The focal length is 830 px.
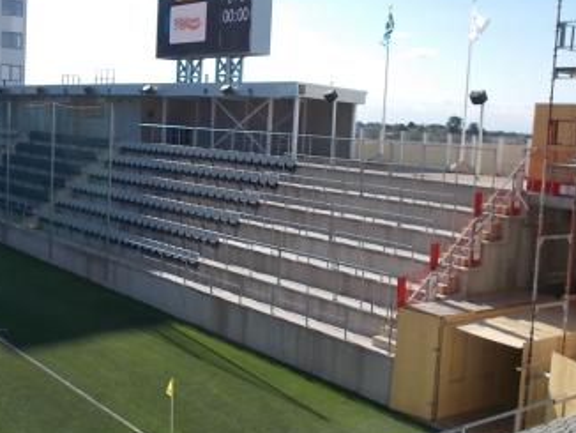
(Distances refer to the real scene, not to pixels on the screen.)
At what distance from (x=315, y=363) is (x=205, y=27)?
17.5 m

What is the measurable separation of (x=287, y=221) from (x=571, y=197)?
7.59 meters

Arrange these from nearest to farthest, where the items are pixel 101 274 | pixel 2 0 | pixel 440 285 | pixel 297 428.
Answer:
1. pixel 297 428
2. pixel 440 285
3. pixel 101 274
4. pixel 2 0

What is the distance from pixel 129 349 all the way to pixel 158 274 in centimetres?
409

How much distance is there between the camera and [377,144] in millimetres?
25442

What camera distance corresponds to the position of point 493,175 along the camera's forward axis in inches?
843

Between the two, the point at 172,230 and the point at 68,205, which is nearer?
the point at 172,230

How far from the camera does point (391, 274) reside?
17.7 m

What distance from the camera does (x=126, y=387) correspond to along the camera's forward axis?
48.4 ft

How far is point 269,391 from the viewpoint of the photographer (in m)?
15.1

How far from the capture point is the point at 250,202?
76.4ft

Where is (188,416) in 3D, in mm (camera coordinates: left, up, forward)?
(1630, -3250, 13540)

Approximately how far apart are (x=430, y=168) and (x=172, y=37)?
13612mm

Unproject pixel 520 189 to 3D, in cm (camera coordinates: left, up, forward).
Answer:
(-474, 55, 1739)

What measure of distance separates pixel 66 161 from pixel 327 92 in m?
10.9

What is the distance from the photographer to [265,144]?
2852 cm

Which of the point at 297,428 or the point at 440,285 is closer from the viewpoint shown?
the point at 297,428

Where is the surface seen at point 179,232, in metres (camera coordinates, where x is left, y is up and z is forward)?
(3.05, -0.44, 23.24)

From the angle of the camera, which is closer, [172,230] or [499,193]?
[499,193]

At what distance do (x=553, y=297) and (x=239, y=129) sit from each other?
1426 cm

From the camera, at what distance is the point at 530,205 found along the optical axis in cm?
1730

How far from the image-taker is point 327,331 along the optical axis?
16496 mm

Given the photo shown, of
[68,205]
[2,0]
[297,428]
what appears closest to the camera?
[297,428]
